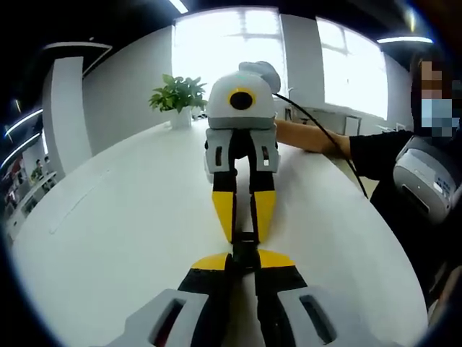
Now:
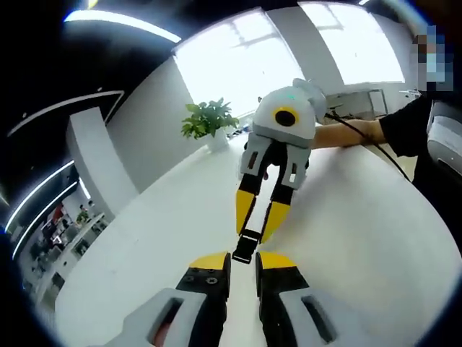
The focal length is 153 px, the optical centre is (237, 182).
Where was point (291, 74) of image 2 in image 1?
hidden
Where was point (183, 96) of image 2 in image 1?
[165, 67]
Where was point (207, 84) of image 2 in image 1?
[192, 62]
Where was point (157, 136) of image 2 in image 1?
[127, 101]
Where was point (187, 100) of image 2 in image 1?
[167, 71]
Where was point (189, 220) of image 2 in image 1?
[129, 189]
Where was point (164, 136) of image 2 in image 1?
[133, 103]
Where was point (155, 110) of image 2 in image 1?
[134, 74]
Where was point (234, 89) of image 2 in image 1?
[216, 74]
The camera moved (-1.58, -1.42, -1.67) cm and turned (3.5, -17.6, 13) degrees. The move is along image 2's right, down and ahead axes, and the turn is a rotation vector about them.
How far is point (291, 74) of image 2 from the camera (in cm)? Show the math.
In image 1: hidden, so can't triangulate
Depth by eye ≈ 179.4 cm
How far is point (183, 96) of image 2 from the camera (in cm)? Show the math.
In image 1: (165, 67)
Lens distortion: too large to triangulate
Depth by eye ≈ 220.9 cm
